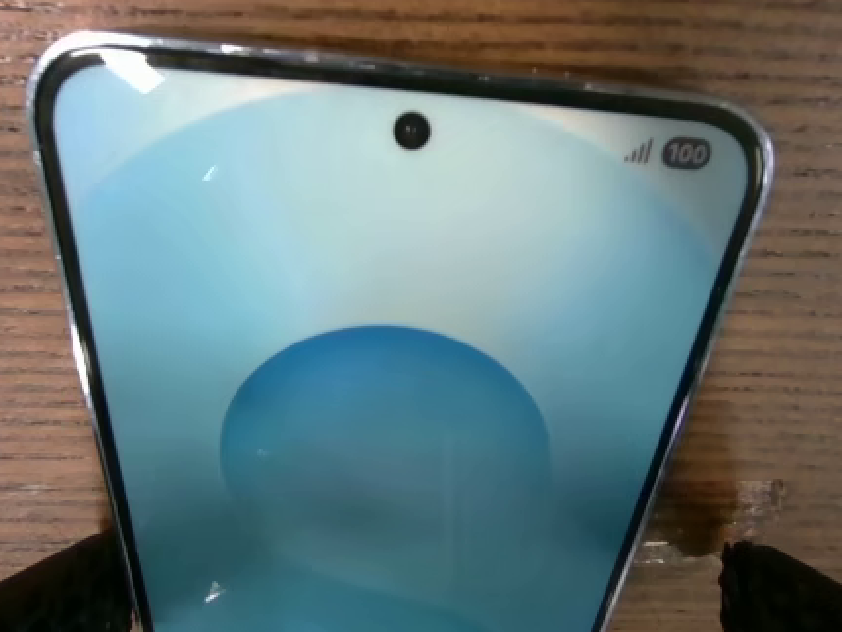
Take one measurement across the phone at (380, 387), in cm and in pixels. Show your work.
Actual size: about 7.3 cm
Edges: (75, 361), (683, 414)
Apparent size = sqrt((683 - 75)^2 + (414 - 361)^2) = 610 px
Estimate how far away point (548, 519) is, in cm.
8.7
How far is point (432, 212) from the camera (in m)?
0.07
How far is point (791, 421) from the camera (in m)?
0.09
